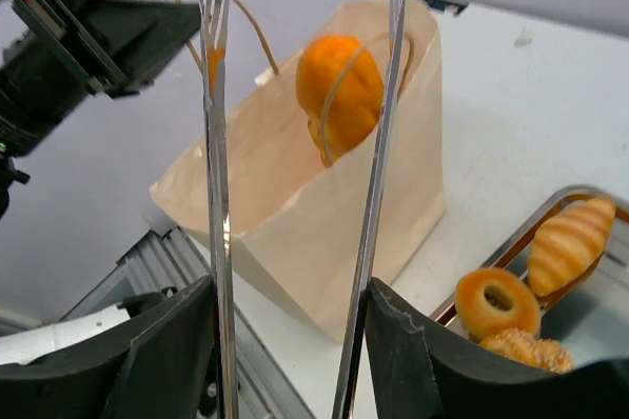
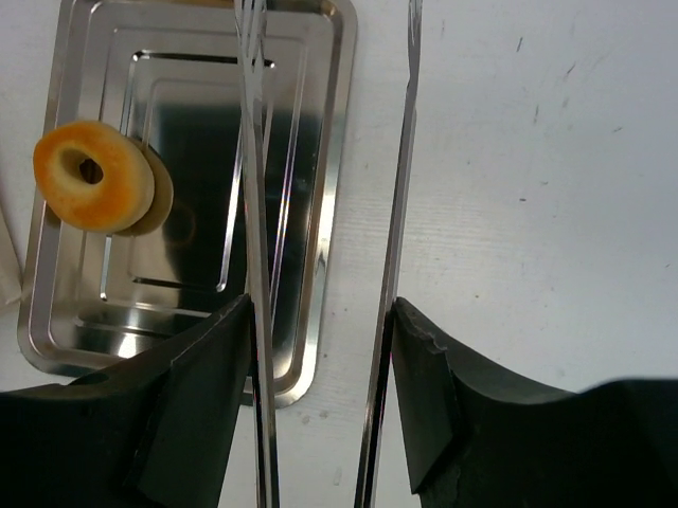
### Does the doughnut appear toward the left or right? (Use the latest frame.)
Left

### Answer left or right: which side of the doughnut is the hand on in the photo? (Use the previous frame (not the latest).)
Left

